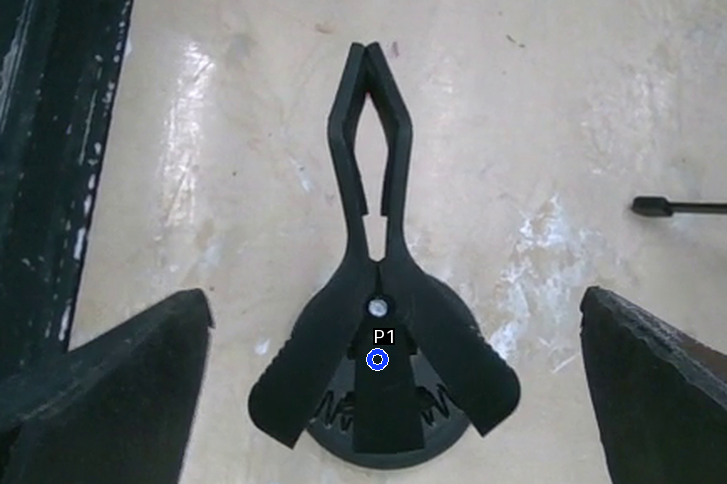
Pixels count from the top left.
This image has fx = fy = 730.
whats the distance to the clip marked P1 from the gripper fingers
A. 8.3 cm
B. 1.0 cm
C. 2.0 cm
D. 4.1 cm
B
